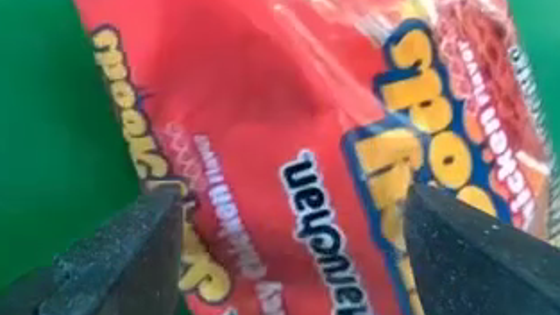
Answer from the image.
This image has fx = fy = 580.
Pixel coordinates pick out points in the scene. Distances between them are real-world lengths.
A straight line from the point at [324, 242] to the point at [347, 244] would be 0.4 centimetres long.
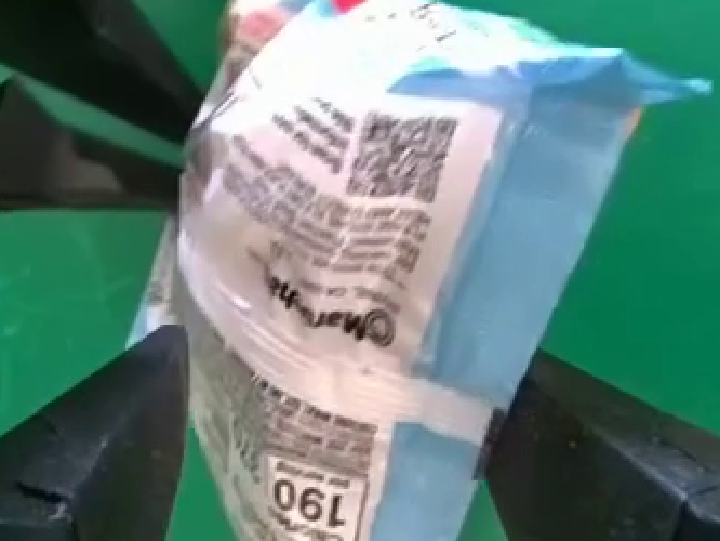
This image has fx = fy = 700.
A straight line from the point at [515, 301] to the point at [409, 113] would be 2.5 centimetres long.
